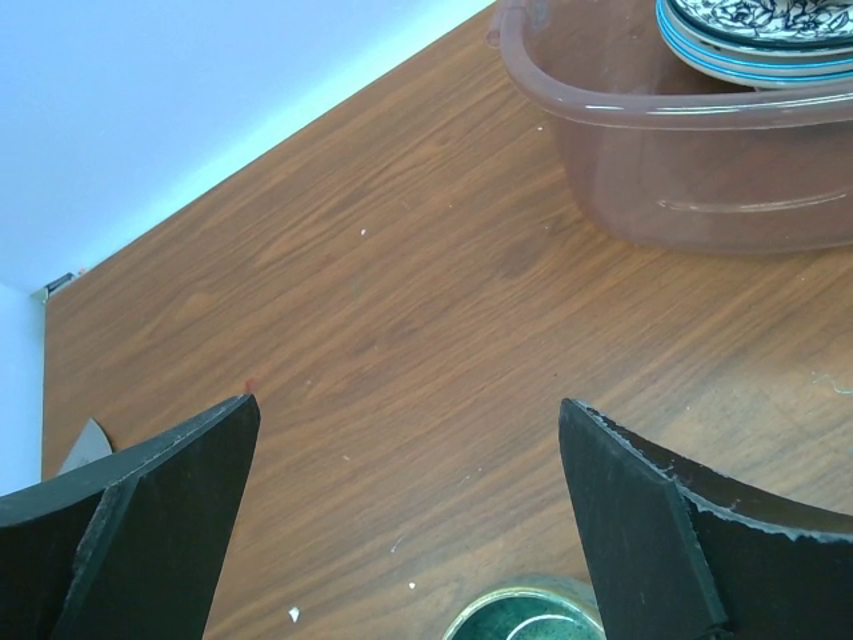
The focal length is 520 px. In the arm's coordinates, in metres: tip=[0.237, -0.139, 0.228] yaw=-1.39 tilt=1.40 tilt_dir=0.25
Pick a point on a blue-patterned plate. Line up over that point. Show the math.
Blue-patterned plate: at (753, 23)
Going straight down, the gripper lands at: (543, 530)
Error right in the picture ≈ 0.197 m
Error up in the picture ≈ 0.312 m
Picture right, in the arm's axes = (cos(yaw), sin(yaw)) = (cos(-1.39), sin(-1.39)) = (0.180, -0.984)
Picture up, in the arm's axes = (-sin(yaw), cos(yaw)) = (0.984, 0.180)
Move = error right × picture right + error up × picture up = 0.197 × (0.180, -0.984) + 0.312 × (0.984, 0.180) = (0.342, -0.138) m
Goal = tip + move = (0.237, -0.139) + (0.342, -0.138) = (0.579, -0.277) m
Distance to move = √(0.342² + (-0.138)²) = 0.369 m
Already lined up (within 0.02 m)? 0.369 ≥ 0.02, so no
